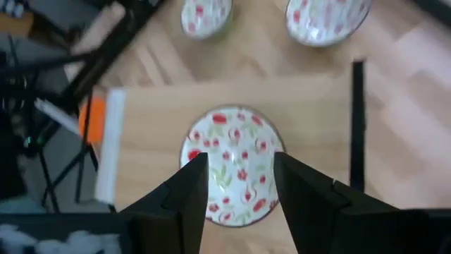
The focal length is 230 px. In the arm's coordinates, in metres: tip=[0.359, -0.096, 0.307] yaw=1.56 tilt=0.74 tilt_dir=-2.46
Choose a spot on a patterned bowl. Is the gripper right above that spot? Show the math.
Patterned bowl: pixel (235, 164)
Going straight down, the gripper lands at: (325, 169)
Offset right in the image ≈ -0.070 m
Offset up in the image ≈ 0.005 m
Image right, in the arm's axes = (cos(yaw), sin(yaw)) = (cos(1.56), sin(1.56)) = (0.011, 1.000)
Image up, in the arm's axes = (-sin(yaw), cos(yaw)) = (-1.000, 0.011)
Move = offset right × image right + offset up × image up = -0.070 × (0.011, 1.000) + 0.005 × (-1.000, 0.011) = (-0.006, -0.070) m
Target = tip + move = (0.359, -0.096) + (-0.006, -0.070) = (0.353, -0.166) m
Length of the move = √((-0.006)² + (-0.070)²) = 0.070 m
Lined up (within 0.02 m)? 0.070 ≥ 0.02, so no
